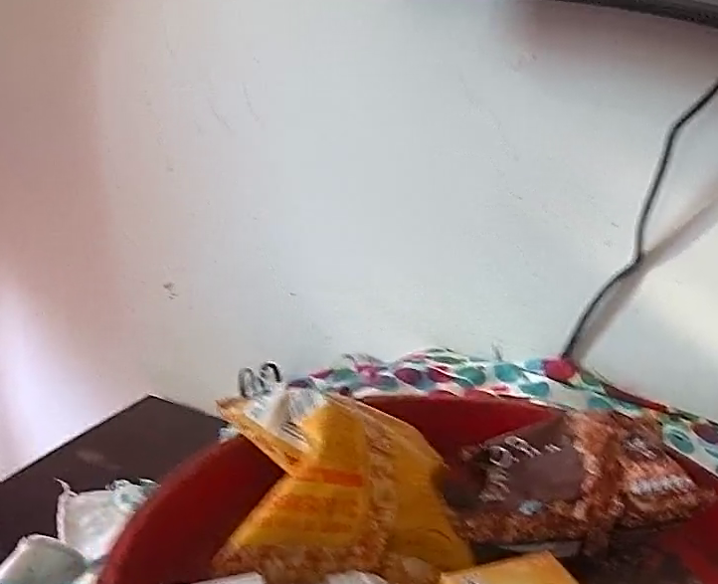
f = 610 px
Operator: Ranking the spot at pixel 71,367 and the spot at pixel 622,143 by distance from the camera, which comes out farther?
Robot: the spot at pixel 71,367
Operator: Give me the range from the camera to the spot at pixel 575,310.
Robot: about 0.476 meters
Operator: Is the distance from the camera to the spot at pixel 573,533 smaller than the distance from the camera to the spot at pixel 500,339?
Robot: yes
